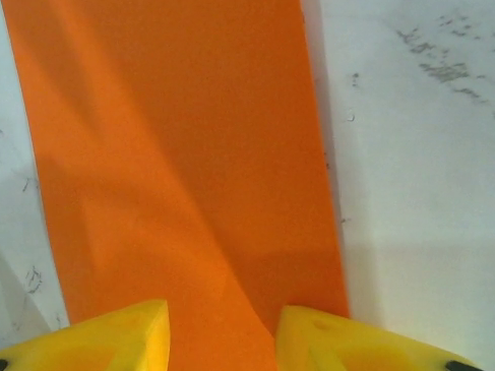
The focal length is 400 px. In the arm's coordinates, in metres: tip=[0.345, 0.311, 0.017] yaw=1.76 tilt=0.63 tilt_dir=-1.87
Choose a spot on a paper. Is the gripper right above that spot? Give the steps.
Paper: at (176, 124)
Spot straight below the gripper: (240, 313)
Error right in the image ≈ -0.018 m
Error up in the image ≈ 0.045 m
Image right, in the arm's axes = (cos(yaw), sin(yaw)) = (cos(1.76), sin(1.76)) = (-0.188, 0.982)
Image up, in the arm's axes = (-sin(yaw), cos(yaw)) = (-0.982, -0.188)
Move = error right × image right + error up × image up = -0.018 × (-0.188, 0.982) + 0.045 × (-0.982, -0.188) = (-0.041, -0.026) m
New position = tip + move = (0.345, 0.311) + (-0.041, -0.026) = (0.304, 0.285) m
Distance to move = √((-0.041)² + (-0.026)²) = 0.049 m
Lined up (within 0.02 m)? 0.049 ≥ 0.02, so no
